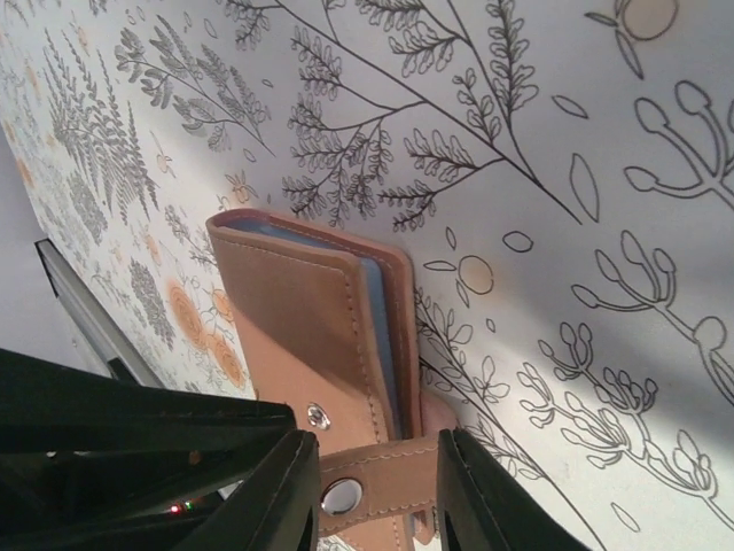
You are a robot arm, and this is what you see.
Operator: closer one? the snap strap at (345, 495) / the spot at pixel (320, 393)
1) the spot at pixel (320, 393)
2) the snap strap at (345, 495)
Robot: 2) the snap strap at (345, 495)
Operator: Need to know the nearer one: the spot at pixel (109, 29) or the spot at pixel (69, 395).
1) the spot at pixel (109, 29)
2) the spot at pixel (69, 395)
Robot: 2) the spot at pixel (69, 395)
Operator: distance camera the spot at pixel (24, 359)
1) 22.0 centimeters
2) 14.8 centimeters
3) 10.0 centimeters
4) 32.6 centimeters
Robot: 3) 10.0 centimeters
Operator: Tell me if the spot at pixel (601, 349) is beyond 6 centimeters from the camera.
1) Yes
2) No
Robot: 1) Yes
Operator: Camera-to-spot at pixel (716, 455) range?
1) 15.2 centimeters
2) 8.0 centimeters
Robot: 2) 8.0 centimeters
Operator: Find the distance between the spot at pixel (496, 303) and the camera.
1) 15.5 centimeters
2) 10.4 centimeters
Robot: 2) 10.4 centimeters
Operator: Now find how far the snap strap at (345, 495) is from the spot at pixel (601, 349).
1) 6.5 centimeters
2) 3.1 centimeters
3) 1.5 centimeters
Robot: 1) 6.5 centimeters
